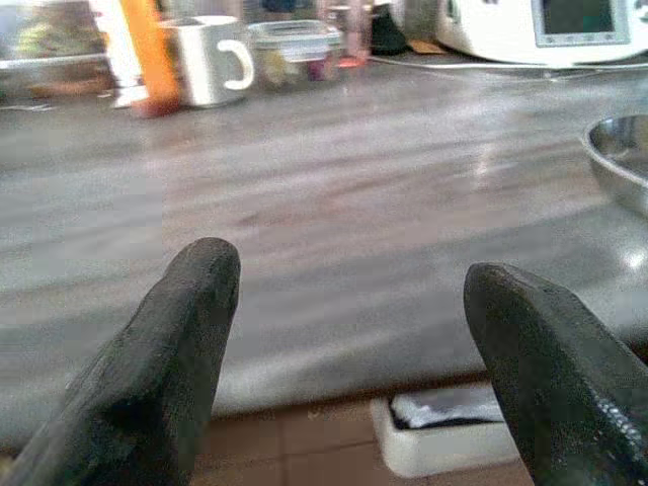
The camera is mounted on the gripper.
The point at (401, 284) and the point at (455, 212): which of them is farther from the lens?
The point at (455, 212) is further.
Find the depth of the point at (423, 87).
51.0 cm from the camera.
what's the real distance the point at (401, 284) to the point at (204, 276)
Roughly 13.8 cm.
